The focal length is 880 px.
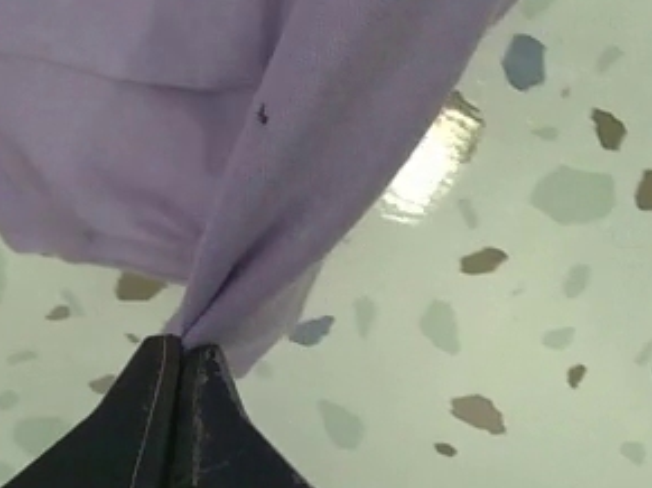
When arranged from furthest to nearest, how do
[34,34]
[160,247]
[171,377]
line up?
[160,247]
[34,34]
[171,377]

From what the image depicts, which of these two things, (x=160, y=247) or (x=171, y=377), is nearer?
(x=171, y=377)

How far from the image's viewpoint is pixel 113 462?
0.090 m

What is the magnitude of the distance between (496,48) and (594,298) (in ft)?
0.281

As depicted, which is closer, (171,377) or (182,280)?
(171,377)

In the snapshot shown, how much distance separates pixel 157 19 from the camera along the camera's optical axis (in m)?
0.241

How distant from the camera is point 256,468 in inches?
3.55

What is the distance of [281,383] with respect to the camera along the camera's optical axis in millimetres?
292

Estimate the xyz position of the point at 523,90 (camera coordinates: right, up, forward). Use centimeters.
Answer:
(5.5, 4.3, 25.2)

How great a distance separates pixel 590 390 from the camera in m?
0.293

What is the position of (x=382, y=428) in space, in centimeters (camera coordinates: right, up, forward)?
(1.8, -6.2, 29.9)

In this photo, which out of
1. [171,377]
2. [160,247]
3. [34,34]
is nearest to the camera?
[171,377]

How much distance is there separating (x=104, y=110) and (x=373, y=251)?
0.302 ft

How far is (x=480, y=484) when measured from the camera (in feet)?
1.013

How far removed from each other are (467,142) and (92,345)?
13.7 centimetres

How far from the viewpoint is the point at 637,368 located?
0.289 m

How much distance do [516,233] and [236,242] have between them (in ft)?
0.413

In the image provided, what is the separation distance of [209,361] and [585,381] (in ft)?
0.634

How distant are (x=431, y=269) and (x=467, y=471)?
7.8 centimetres

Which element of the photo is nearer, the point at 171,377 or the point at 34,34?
the point at 171,377

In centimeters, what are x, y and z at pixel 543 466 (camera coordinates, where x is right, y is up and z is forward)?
(7.2, -7.5, 30.5)

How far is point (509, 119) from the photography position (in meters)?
0.255

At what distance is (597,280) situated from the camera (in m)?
0.276
